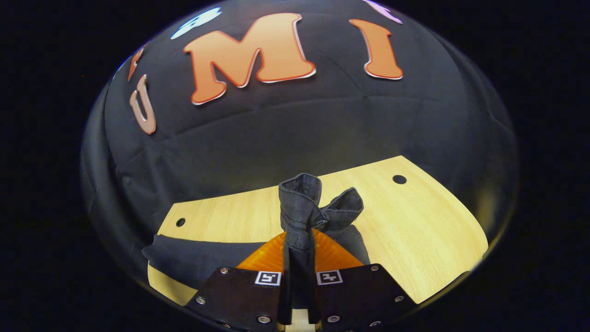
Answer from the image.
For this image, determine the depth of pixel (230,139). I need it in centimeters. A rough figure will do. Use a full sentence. Pixel (230,139) sits 41 cm from the camera.
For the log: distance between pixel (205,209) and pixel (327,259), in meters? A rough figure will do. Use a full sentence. The 3D distance between pixel (205,209) and pixel (327,259) comes to 0.59 m.
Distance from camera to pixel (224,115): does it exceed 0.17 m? yes
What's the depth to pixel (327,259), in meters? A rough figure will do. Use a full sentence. The distance from the camera to pixel (327,259) is 0.09 m.
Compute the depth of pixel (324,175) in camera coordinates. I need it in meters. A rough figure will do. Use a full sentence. From the viewpoint of this photo, pixel (324,175) is 0.56 m away.
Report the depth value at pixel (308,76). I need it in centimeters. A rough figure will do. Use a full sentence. The range from the camera to pixel (308,76) is 32 cm.
